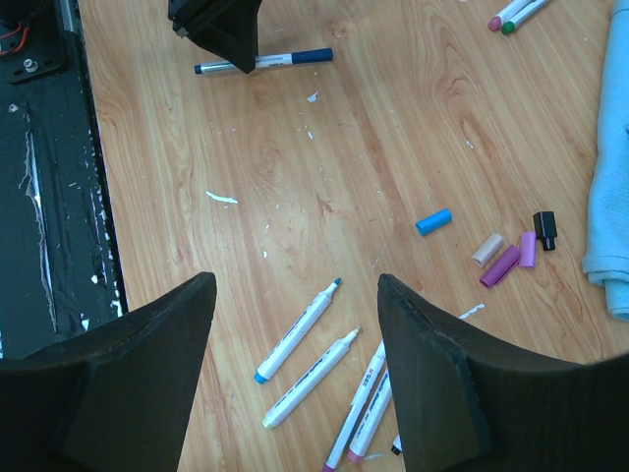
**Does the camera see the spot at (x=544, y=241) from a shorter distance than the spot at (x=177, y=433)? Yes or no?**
No.

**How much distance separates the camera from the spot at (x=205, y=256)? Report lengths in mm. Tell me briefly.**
Approximately 358 millimetres.

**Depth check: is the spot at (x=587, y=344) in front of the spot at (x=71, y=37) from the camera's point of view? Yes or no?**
Yes.

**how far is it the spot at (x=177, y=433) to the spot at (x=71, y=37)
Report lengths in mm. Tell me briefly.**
roughly 492 millimetres

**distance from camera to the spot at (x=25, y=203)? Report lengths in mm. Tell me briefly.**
Approximately 386 millimetres.

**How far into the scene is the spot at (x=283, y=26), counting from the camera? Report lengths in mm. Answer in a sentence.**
The camera is 413 millimetres from the spot at (x=283, y=26).

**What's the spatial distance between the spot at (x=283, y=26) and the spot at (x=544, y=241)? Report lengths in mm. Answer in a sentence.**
It comes to 339 millimetres.

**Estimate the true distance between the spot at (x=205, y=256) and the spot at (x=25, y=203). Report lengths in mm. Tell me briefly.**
~202 millimetres

